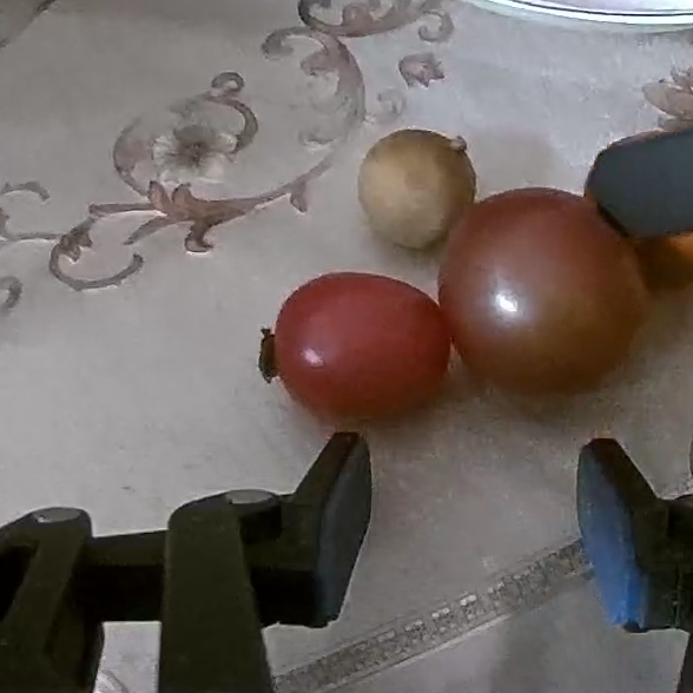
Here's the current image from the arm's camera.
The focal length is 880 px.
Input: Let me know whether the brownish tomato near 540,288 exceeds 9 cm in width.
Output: No
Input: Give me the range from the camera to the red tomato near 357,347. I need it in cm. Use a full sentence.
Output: From the lens, the red tomato near 357,347 is about 16.5 cm away.
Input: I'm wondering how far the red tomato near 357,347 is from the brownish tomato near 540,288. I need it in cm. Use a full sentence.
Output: The Euclidean distance from the brownish tomato near 540,288 to the red tomato near 357,347 measures 3.6 cm.
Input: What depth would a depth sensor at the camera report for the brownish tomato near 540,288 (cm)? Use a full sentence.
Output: Relative to the camera, the brownish tomato near 540,288 sits at a depth of 15.9 cm.
